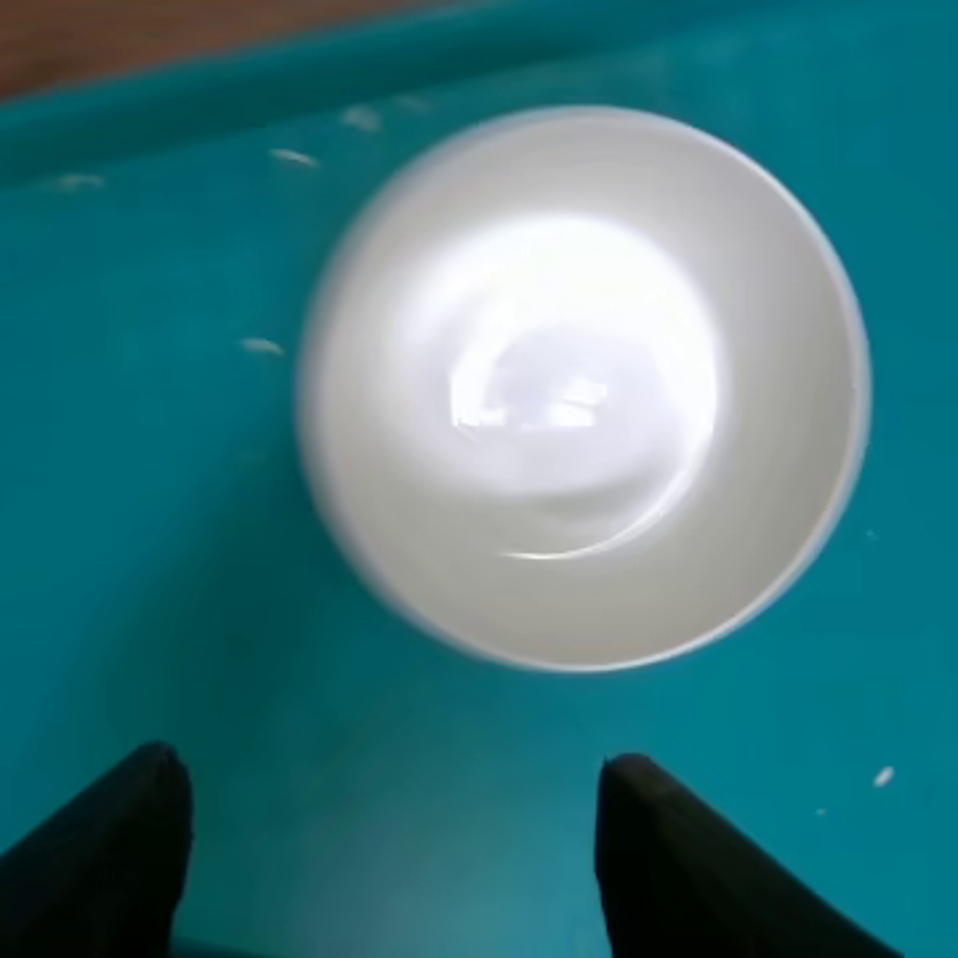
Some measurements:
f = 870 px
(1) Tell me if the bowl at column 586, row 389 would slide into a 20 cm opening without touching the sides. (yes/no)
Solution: yes
